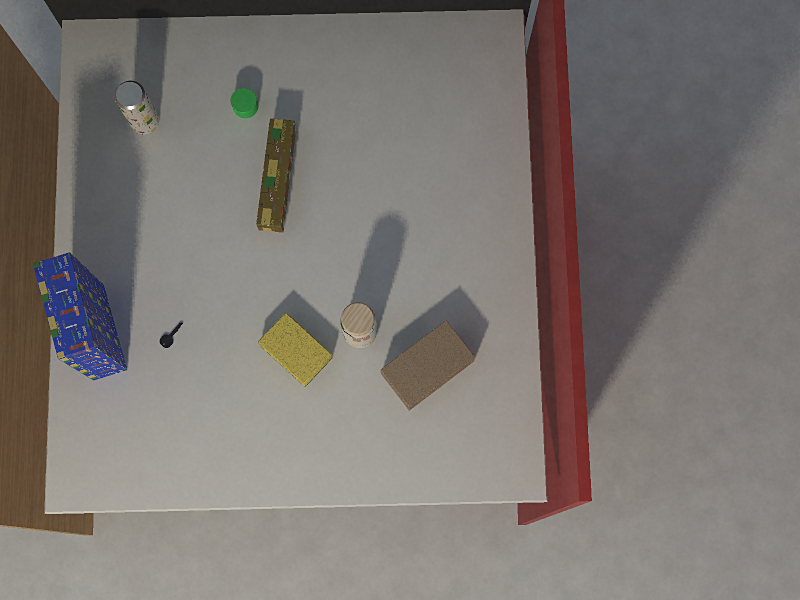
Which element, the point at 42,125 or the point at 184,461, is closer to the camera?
the point at 184,461

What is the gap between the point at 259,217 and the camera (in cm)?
219.4

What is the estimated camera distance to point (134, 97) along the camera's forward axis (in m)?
2.14

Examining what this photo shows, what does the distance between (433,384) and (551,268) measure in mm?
315

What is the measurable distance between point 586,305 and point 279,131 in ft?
3.80

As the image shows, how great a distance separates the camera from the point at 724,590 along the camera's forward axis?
9.720ft

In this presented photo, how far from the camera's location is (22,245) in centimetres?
248.3

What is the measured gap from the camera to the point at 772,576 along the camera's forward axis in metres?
2.97

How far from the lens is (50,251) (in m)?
2.68

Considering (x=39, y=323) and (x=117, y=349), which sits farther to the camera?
(x=39, y=323)

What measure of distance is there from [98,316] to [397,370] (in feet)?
1.66

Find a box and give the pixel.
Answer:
[79,317]

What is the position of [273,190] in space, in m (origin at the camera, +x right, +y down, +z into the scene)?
(-0.223, -0.193, 2.204)

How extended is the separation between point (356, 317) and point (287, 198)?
0.30 metres

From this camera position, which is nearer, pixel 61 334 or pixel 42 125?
pixel 61 334

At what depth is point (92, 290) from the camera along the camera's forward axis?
208.1cm

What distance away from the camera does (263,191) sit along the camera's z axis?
7.230 ft

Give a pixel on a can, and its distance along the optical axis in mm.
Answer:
[136, 107], 2144 mm

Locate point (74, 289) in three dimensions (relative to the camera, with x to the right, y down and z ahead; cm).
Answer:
(-51.4, -1.7, 197.3)
